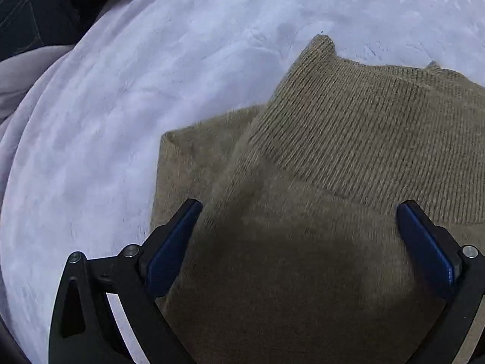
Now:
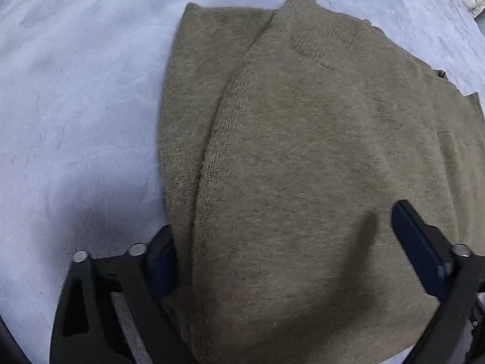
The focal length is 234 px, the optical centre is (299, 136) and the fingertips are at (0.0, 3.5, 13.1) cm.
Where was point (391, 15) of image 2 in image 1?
[473, 35]
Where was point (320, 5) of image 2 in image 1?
[353, 60]
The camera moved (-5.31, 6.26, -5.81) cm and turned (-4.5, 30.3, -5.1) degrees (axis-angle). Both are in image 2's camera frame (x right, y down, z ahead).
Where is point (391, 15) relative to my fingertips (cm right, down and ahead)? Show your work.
Match in image 1: (473, 35)
Lens distortion: too large to triangulate
Estimated depth ≈ 25.1 cm
Right of the camera ≈ 11.7 cm
Down from the camera ≈ -15.3 cm
From the fingertips = (right, down, depth) − fingertips = (11.7, -15.3, 25.1) − (0.0, 3.5, 13.1) = (11.7, -18.8, 12.0) cm
If I closed now, would that point be between the fingertips? no
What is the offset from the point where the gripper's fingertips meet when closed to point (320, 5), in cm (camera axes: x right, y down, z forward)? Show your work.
Match in image 1: (353, 60)
Lens distortion: large, but it has little effect on this depth
With the camera's turn undone = (353, 60) rotated by (4.5, -30.3, 5.1) degrees = (234, 37)
Parallax in x = 234 − 320 = -86 px
Pixels from centre = 234 − 299 = -65 px
Depth = (focal length × move right − pixels from centre × move ahead) / parallax = (234 × (-5.31) − (-65) × (-5.81)) / (-86) = (-1242.54 − 377.65) / (-86) = -1620.19 / (-86) = 18.8 cm
Right of the camera ≈ 1.9 cm
Down from the camera ≈ -11.9 cm
From the fingertips = (right, down, depth) − fingertips = (1.9, -11.9, 18.8) − (0.0, 3.5, 13.1) = (1.9, -15.4, 5.7) cm
If I closed now, would that point be between the fingertips? no
